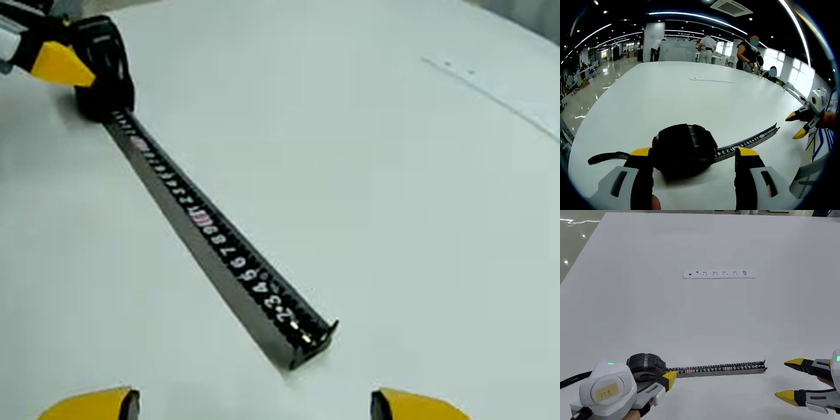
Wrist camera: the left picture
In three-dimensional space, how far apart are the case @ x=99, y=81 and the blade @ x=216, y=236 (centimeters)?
19.2
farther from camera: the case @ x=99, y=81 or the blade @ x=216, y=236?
case
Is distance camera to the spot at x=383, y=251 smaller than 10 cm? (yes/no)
no
